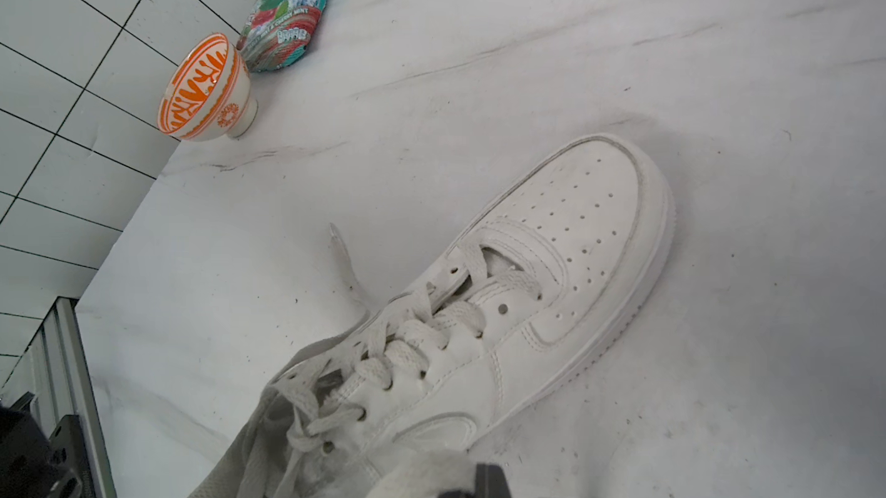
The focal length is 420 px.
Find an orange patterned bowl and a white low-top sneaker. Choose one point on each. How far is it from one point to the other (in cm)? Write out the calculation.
Orange patterned bowl: pixel (208, 106), depth ≈ 40.4 cm
White low-top sneaker: pixel (374, 385), depth ≈ 15.5 cm
Difference across the image ≈ 28.0 cm
Depth difference = 40.4 - 15.5 = 24.9 cm
Total distance = sqrt(difference across the image^2 + depth difference^2) = sqrt(28.0^2 + 24.9^2) = 37.5 cm
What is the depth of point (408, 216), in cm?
30.7
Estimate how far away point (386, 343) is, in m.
0.17
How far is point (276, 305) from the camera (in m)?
0.35
